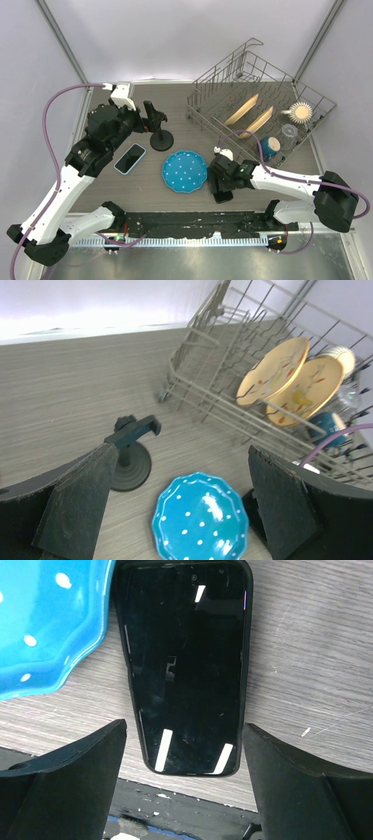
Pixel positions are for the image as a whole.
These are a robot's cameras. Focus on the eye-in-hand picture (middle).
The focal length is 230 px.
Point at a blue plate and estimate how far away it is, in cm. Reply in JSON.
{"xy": [201, 519], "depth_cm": 46.3}
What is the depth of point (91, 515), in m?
0.11
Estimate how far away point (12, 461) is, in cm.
43.6
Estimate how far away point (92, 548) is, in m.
0.11
